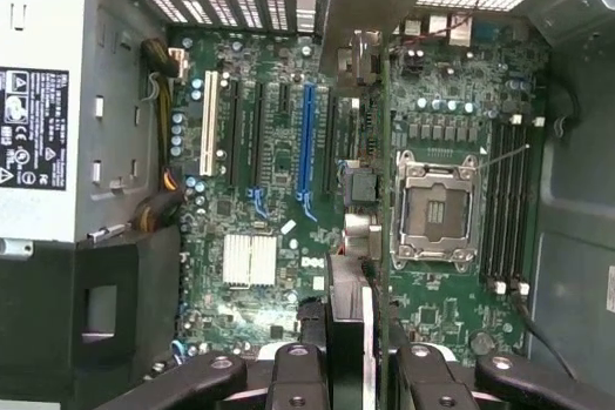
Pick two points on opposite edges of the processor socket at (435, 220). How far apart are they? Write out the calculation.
Actual size ≈ 8.2 cm
Edge pixels: (434, 260), (437, 165)
Size in pixels = √((437 - 434)² + (260 - 165)²) = 95 px
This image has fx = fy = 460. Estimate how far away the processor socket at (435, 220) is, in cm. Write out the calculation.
Depth = focal length × actual size / size in pixels = 460 × 8.2 / 95 = 39.7 cm
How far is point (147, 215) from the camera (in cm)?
32.5
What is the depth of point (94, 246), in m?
0.262
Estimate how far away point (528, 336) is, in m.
0.407
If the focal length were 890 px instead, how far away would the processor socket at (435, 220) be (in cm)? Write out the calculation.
Depth = focal length × actual size / size in pixels = 890 × 8.2 / 95 = 76.8 cm
